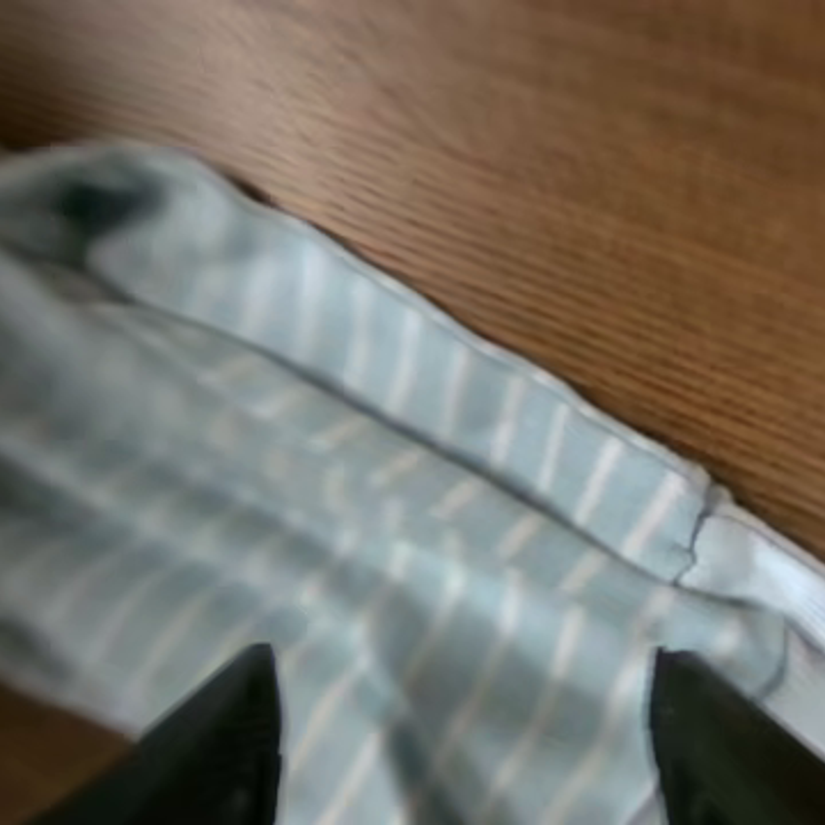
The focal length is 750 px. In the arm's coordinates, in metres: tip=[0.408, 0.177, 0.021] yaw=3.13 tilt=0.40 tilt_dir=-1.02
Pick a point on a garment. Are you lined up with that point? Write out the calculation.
Garment: at (147, 448)
Spot straight below the gripper: (500, 646)
Error right in the picture ≈ -0.058 m
Error up in the picture ≈ 0.026 m
Picture right, in the arm's axes = (cos(yaw), sin(yaw)) = (cos(3.13), sin(3.13)) = (-1.000, 0.012)
Picture up, in the arm's axes = (-sin(yaw), cos(yaw)) = (-0.012, -1.000)
Move = error right × picture right + error up × picture up = -0.058 × (-1.000, 0.012) + 0.026 × (-0.012, -1.000) = (0.058, -0.027) m
Target = tip + move = (0.408, 0.177) + (0.058, -0.027) = (0.466, 0.150) m
Distance to move = √(0.058² + (-0.027)²) = 0.064 m
Lined up (within 0.02 m)? 0.064 ≥ 0.02, so no
